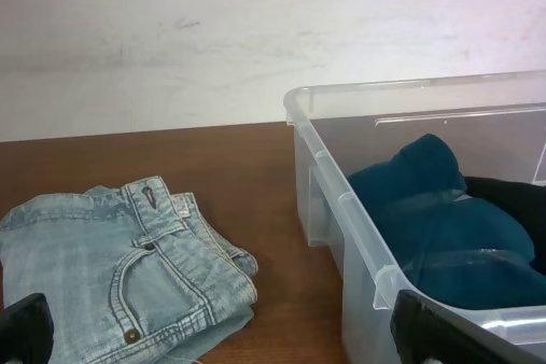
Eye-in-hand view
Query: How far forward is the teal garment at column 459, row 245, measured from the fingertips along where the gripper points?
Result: approximately 13.6 cm
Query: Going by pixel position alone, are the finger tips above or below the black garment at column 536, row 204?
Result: below
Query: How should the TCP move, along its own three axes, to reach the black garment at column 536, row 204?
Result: 26.4 cm to the right, 6.9 cm down, 18.6 cm forward
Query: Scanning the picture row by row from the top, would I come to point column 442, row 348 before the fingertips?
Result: no
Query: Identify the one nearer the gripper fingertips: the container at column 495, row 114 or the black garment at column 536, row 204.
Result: the black garment
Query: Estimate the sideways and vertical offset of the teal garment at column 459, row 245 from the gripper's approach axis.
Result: 17.0 cm to the right, 7.5 cm down
